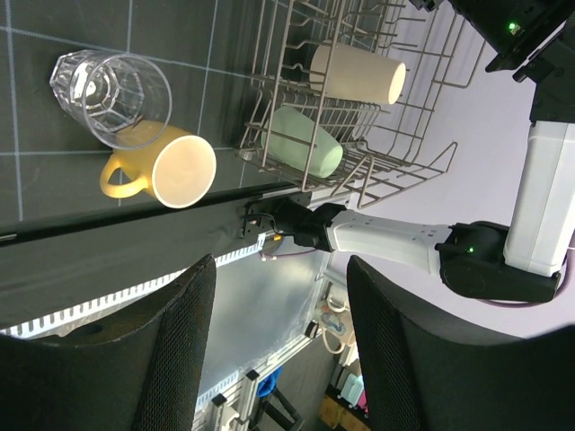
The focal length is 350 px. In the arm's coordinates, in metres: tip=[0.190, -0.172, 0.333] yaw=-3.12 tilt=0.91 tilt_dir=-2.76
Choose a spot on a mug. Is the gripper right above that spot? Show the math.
Mug: at (174, 168)
Spot straight below the gripper: (9, 109)
Offset right in the image ≈ 0.095 m
Offset up in the image ≈ -0.063 m
Image right, in the arm's axes = (cos(yaw), sin(yaw)) = (cos(-3.12), sin(-3.12)) = (-1.000, -0.022)
Image up, in the arm's axes = (-sin(yaw), cos(yaw)) = (0.022, -1.000)
Move = offset right * image right + offset up * image up = 0.095 * (-1.000, -0.022) + (-0.063) * (0.022, -1.000) = (-0.096, 0.061) m
Target = tip + move = (0.190, -0.172) + (-0.096, 0.061) = (0.094, -0.111) m
Length of the move = sqrt((-0.096)^2 + 0.061^2) = 0.114 m
Lined up (within 0.02 m)? 0.114 >= 0.02, so no
